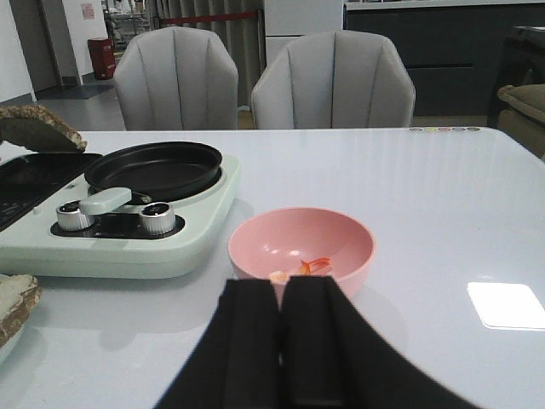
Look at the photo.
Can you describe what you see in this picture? A pink bowl with a small orange-red item inside sits on a white table next to a pale green cooker with a black pan, with pieces of bread at the left edge and two grey chairs behind.
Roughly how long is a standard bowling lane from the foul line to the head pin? A standard bowling lane is 60 feet, or about 18.3 metres, from the foul line to the head pin.
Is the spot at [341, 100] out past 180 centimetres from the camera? nope
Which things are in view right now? I can see a pink bowl, a pale green cooker with two knobs, a black pan, pieces of bread, a white square, grey chairs and my dark gripper.
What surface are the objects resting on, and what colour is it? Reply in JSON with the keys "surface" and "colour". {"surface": "table", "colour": "white"}
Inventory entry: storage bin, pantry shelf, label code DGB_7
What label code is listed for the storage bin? The storage bin's label code is DGB_7.
